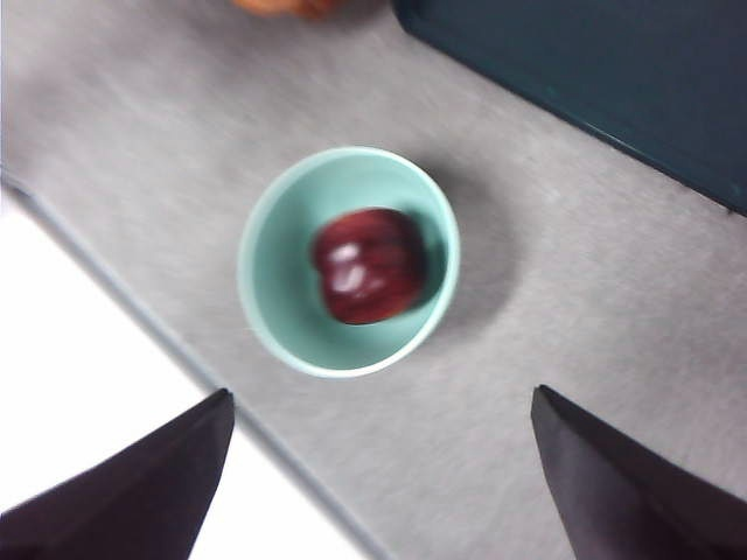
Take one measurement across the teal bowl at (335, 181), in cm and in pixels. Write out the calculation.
Physical size: about 11.9 cm
Edges: (348, 147), (348, 376)
Apparent size = 376 - 147 = 229 px
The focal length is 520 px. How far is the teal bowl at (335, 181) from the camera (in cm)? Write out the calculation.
Distance from the camera = focal length * physical size / apparent size = 520 * 11.9 / 229 = 27.0 cm
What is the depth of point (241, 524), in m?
0.323
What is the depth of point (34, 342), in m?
0.402
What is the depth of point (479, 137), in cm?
31.6
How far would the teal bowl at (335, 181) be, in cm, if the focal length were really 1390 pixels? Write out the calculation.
Distance from the camera = focal length * physical size / apparent size = 1390 * 11.9 / 229 = 72.2 cm
